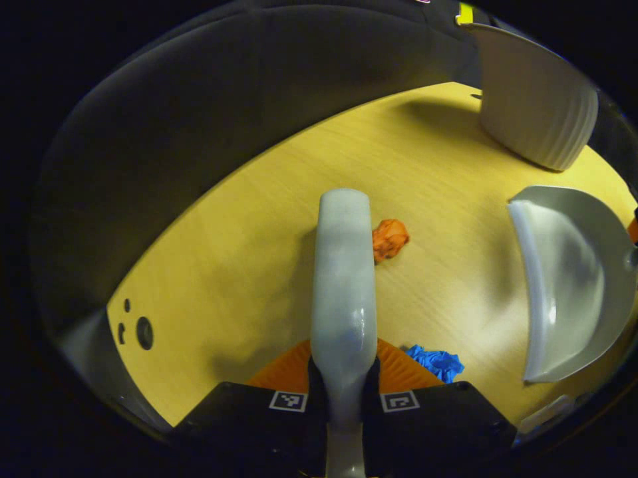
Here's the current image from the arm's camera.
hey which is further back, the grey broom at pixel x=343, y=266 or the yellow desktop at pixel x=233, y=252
The yellow desktop, it's more distant.

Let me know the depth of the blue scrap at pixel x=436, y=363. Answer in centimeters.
Around 10.6 cm.

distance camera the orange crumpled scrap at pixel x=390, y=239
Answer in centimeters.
I'd say 15.5 cm.

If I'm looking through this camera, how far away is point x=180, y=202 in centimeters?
Roughly 26.5 cm.

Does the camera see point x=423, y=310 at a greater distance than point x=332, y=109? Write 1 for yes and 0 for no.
0

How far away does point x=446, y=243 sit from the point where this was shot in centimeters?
Looks like 15.8 cm.

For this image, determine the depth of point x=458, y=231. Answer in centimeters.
It's roughly 15.9 cm from the lens.

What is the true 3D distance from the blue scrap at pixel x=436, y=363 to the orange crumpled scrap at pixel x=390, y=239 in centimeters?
It's about 11.1 cm.

